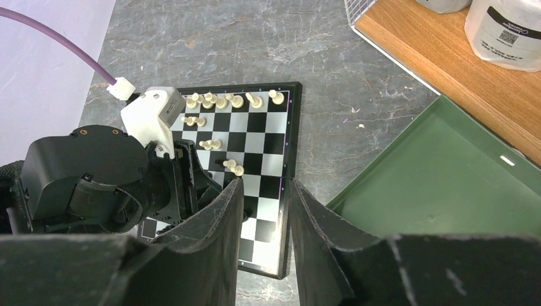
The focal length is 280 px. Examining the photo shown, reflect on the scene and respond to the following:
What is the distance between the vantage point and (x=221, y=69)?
0.483 meters

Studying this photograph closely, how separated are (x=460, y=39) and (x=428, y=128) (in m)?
0.113

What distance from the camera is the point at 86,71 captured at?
658 millimetres

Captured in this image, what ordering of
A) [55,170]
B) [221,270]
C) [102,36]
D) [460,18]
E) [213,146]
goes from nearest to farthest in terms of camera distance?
[221,270], [55,170], [460,18], [213,146], [102,36]

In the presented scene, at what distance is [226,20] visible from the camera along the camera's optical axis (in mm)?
492

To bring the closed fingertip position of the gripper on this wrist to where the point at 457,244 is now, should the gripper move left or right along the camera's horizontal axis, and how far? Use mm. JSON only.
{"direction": "right", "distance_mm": 25}

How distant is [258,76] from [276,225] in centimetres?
23.9

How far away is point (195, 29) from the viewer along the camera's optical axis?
20.43 inches

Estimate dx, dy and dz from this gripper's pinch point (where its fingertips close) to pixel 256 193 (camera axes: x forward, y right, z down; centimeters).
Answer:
(25.9, -1.6, 4.2)

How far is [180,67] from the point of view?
0.521 meters

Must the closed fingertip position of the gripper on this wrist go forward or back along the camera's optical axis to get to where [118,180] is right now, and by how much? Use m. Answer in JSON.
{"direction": "forward", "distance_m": 0.039}

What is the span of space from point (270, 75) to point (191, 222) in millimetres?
385

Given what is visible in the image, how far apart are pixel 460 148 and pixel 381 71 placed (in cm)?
14.0

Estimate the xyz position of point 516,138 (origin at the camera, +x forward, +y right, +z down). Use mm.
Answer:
(298, 270, -16)

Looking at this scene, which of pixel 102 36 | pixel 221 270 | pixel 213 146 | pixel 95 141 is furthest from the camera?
pixel 102 36

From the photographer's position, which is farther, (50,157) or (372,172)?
(372,172)

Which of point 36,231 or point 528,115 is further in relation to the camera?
point 528,115

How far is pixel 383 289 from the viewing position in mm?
36

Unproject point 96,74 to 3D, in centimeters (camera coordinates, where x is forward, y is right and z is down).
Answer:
(62.2, -39.6, -18.1)

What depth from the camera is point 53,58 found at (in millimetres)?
595

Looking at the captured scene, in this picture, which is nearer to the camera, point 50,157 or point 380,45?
point 50,157

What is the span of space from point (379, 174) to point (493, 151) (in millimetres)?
122

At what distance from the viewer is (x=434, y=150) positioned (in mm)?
336

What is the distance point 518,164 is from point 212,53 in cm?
46.0

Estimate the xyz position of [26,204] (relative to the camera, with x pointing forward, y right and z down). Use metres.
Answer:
(0.185, -0.165, 0.035)

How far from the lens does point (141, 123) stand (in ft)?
0.918

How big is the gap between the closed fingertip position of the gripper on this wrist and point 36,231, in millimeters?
163
